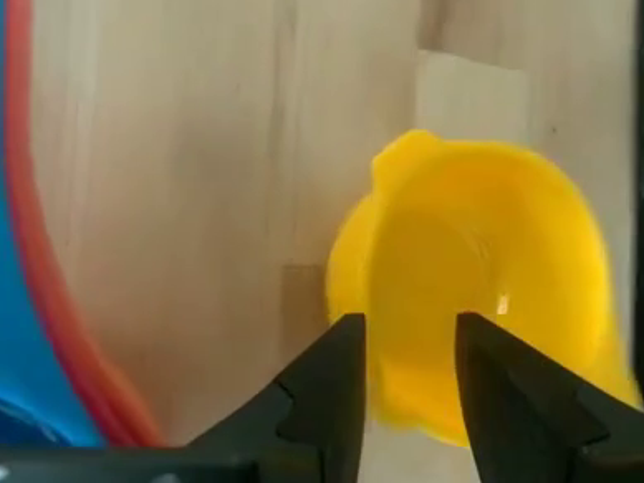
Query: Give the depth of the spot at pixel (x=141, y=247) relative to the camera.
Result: about 0.138 m
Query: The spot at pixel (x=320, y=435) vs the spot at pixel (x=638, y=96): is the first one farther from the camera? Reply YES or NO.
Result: NO
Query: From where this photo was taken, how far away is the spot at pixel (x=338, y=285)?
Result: about 0.146 m
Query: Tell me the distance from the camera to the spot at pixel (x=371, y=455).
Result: about 0.155 m
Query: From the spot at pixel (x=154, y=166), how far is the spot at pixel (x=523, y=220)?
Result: about 0.100 m
